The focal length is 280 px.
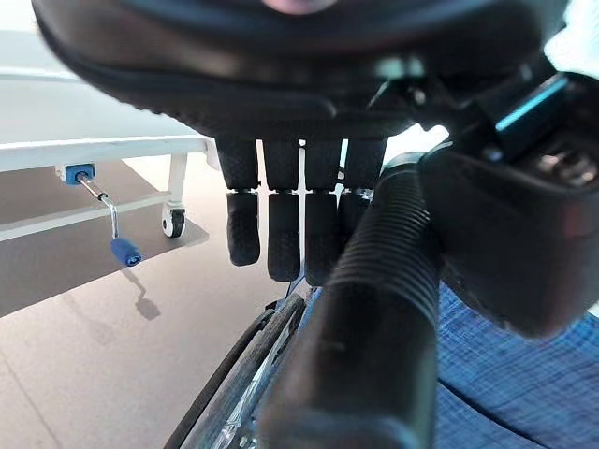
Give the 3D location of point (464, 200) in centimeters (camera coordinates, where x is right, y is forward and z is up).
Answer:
(3.3, 6.2, 0.7)

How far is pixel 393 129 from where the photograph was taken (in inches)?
3.01

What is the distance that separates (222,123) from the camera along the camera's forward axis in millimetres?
74

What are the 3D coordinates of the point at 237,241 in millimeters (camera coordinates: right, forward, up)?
(-34, 128, -3)

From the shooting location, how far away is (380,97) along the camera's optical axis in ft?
0.205

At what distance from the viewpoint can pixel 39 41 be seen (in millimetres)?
303

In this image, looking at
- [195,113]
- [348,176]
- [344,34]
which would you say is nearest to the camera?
[344,34]

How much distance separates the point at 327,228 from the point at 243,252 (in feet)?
0.129

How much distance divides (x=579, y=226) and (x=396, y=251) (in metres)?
0.032

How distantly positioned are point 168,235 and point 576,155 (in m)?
0.841

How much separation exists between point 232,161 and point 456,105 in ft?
0.275

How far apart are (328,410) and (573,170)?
59 millimetres

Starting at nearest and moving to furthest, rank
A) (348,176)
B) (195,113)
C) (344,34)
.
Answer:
1. (344,34)
2. (195,113)
3. (348,176)

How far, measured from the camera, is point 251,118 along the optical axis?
7.0 cm

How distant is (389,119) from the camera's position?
7.1cm

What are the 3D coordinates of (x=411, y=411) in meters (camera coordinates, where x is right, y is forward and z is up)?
(0.016, 0.047, -0.029)

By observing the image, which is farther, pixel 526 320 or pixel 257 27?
pixel 526 320

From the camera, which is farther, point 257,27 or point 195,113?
point 195,113

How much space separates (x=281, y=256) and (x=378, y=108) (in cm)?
7.6

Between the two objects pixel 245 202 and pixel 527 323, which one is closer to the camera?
pixel 527 323

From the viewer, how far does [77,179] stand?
418 millimetres

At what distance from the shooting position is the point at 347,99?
2.44 inches

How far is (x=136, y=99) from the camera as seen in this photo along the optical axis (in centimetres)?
6.1
